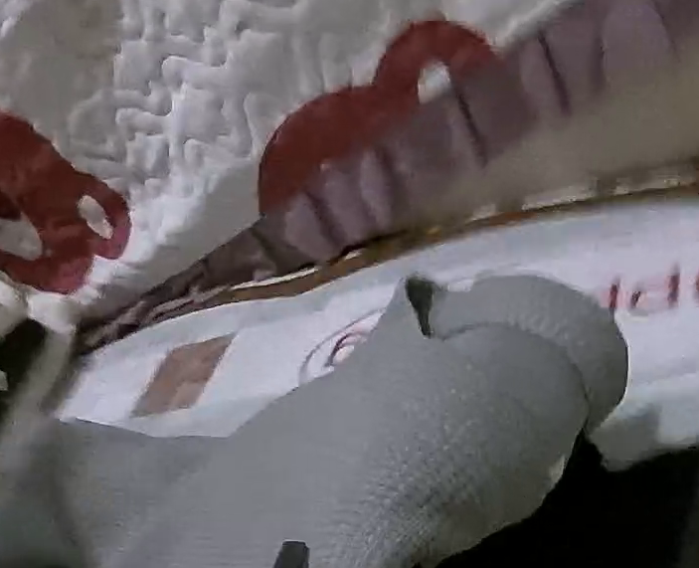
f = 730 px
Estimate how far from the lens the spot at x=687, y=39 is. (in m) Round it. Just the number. 0.30
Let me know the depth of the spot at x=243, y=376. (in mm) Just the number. 425
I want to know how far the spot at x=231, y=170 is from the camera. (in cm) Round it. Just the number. 46
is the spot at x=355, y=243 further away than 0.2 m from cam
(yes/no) Yes.
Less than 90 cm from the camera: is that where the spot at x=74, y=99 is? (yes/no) Yes.
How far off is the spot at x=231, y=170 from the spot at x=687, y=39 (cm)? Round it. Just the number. 28
